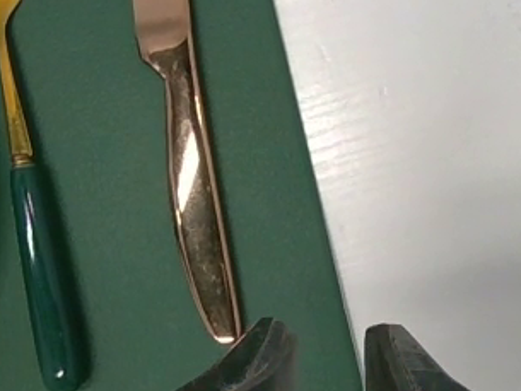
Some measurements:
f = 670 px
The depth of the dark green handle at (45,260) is 23.2 centimetres.
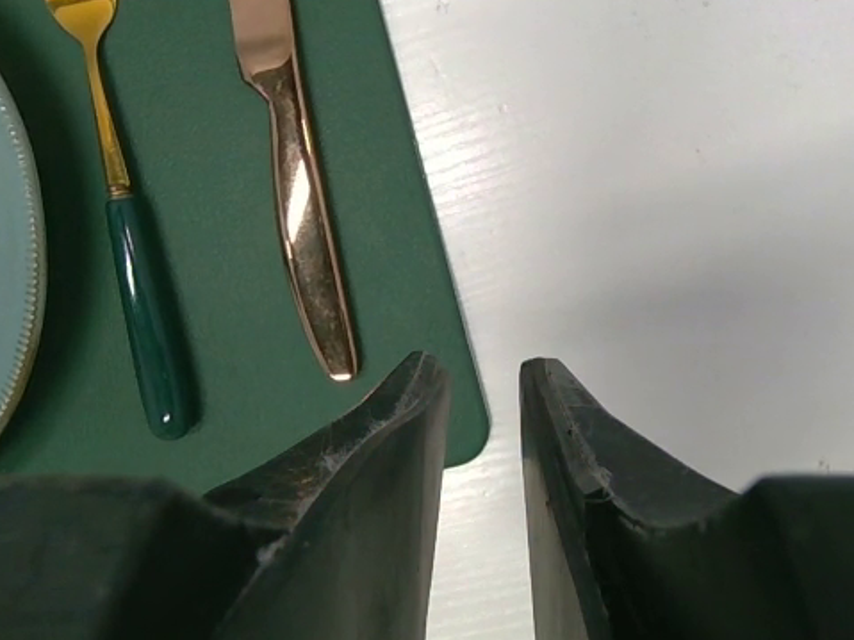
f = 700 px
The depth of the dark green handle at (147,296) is 22.6 centimetres.
